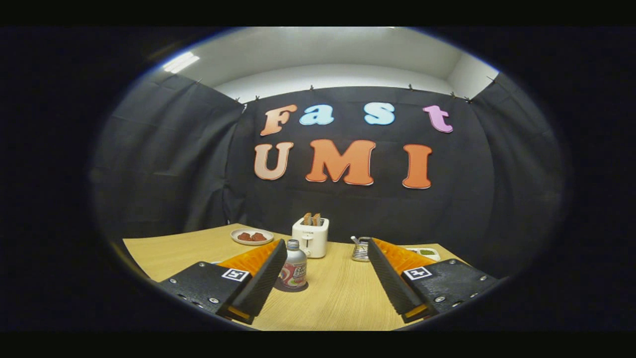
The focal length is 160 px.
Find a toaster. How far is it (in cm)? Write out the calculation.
Pixel: (310, 234)
Endpoints: (291, 237), (327, 237)
Span in pixels = 327 - 291 = 36 px
True span: about 13.0 cm
Depth = focal length * true span / span in pixels = 160 * 13.0 / 36 = 57.8 cm
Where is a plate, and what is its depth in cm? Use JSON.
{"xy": [237, 231], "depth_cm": 74.9}
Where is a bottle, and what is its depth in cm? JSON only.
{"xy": [294, 267], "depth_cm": 32.5}
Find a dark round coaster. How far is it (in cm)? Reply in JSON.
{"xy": [279, 286], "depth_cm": 34.7}
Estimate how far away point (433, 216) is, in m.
0.721
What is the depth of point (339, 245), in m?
0.761
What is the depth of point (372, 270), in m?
0.489
